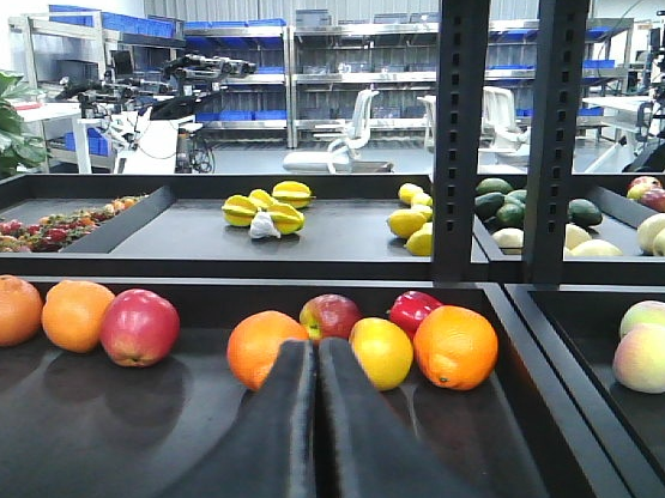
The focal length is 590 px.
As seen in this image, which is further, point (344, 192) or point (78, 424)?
point (344, 192)

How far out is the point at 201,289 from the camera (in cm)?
83.2

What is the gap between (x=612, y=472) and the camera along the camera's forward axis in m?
0.452

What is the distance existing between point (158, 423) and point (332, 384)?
584 millimetres

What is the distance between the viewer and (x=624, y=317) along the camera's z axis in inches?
30.02

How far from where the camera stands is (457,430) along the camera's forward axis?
61.2 cm

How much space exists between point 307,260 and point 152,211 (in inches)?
26.09

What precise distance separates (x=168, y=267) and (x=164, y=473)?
437 millimetres

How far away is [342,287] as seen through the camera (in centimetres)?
82.2

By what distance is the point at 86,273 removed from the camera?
94.5cm

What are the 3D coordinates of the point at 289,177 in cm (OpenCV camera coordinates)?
(-11.6, -19.1, 157.6)

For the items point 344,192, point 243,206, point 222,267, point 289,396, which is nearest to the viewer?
point 289,396

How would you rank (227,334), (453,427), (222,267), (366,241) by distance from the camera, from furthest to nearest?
(366,241) → (222,267) → (227,334) → (453,427)

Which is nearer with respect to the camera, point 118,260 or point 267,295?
point 267,295

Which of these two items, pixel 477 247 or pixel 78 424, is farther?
pixel 477 247

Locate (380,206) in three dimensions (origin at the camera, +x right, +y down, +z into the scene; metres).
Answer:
(0.122, -0.109, 1.522)

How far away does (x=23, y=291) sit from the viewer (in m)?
0.788

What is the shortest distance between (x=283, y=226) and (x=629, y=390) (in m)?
0.756

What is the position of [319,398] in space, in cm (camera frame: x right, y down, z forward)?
(-0.2, 2.5, 10.1)

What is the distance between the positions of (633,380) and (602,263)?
264 millimetres

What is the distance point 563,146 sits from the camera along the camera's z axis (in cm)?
77.3

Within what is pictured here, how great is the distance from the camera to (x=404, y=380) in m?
0.705

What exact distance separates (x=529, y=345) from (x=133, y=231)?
3.097 feet
